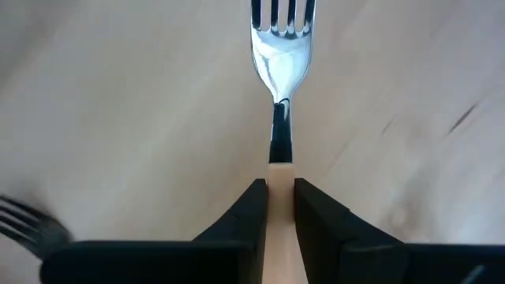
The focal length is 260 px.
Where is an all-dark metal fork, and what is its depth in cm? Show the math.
Pixel: (28, 226)
Edges: (19, 243), (40, 211)
Size in the image = √((40 - 19)² + (243 - 211)²) = 38 px
Actual size ≈ 2.2 cm
Distance from the camera = focal length · actual size / size in the image = 260 · 2.2 / 38 = 15.1 cm
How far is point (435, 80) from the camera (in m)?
0.168
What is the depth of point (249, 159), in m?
0.162
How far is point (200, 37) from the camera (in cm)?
15.9
